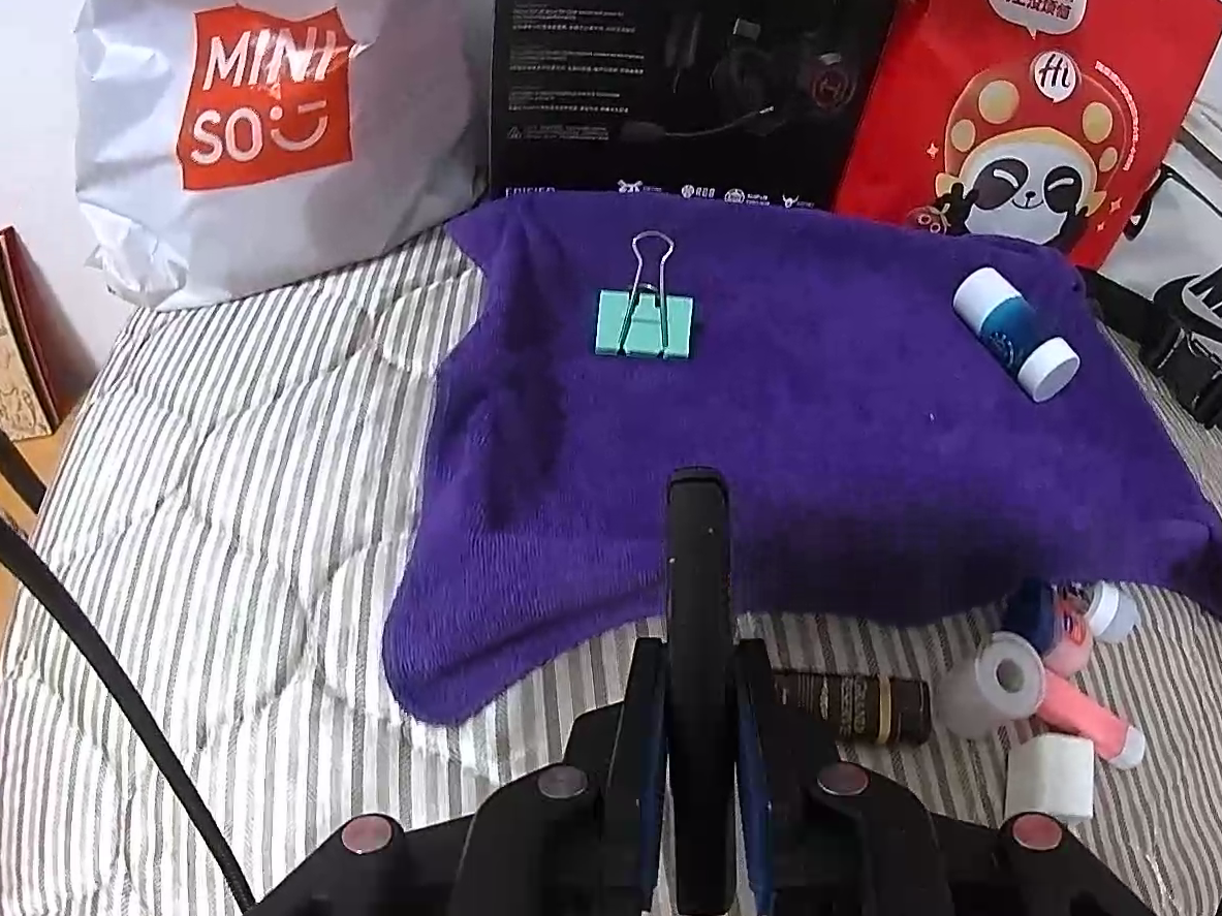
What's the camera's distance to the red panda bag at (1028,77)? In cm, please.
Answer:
around 27.2 cm
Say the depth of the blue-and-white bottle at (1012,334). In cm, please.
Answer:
around 29.9 cm
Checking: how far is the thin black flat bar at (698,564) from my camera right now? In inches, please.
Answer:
around 4.4 in
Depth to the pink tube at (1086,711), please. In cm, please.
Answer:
around 20.0 cm
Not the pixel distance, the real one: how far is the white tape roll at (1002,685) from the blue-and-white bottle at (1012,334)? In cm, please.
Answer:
around 19.7 cm
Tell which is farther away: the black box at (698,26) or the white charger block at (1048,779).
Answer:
the black box
